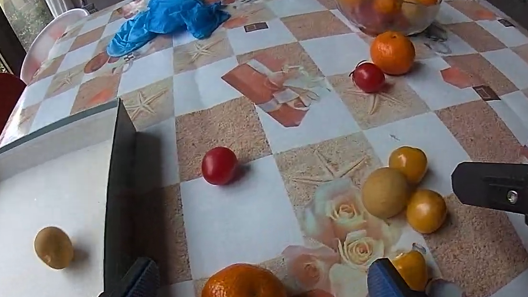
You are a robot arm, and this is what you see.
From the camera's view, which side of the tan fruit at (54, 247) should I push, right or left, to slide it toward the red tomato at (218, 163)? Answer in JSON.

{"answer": "left"}

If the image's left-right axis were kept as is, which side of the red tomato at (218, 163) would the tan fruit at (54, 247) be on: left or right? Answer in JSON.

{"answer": "left"}

